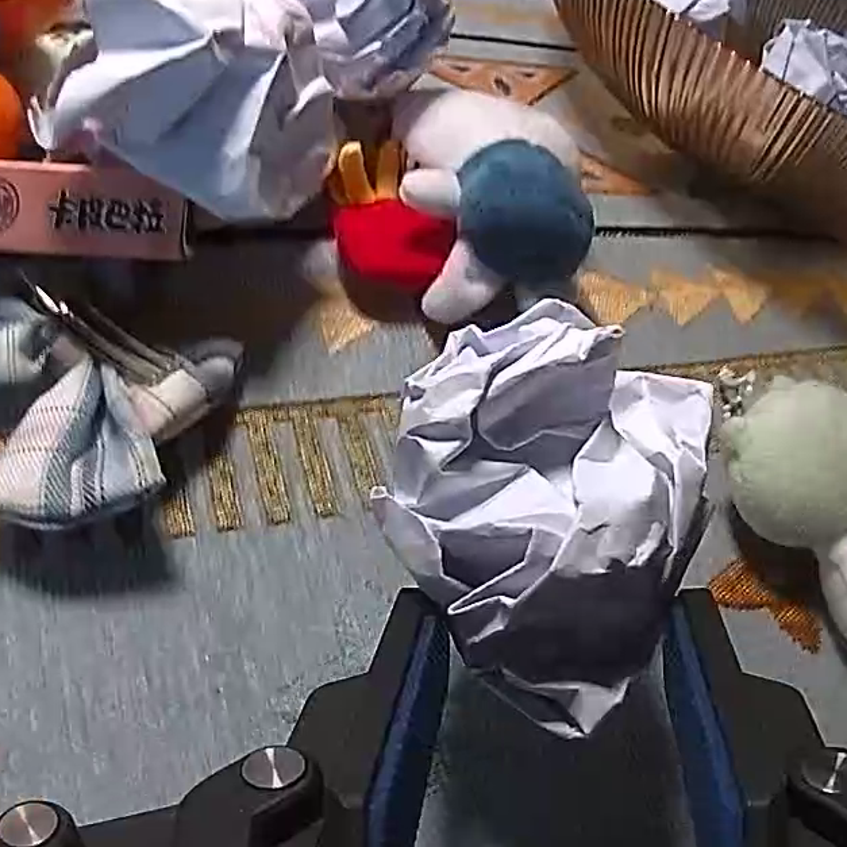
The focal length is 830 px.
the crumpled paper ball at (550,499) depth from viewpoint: 111 millimeters
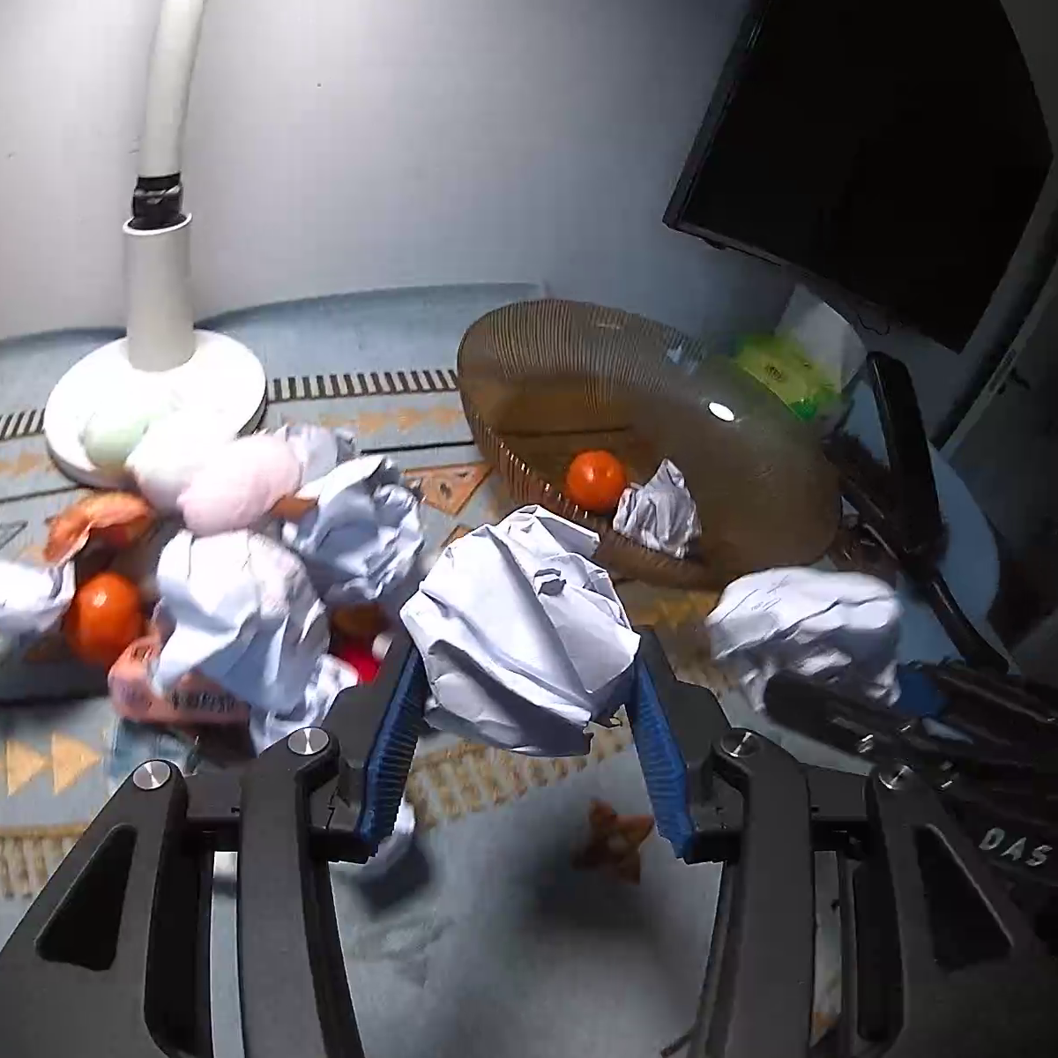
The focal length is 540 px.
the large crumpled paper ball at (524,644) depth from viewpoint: 109 millimeters
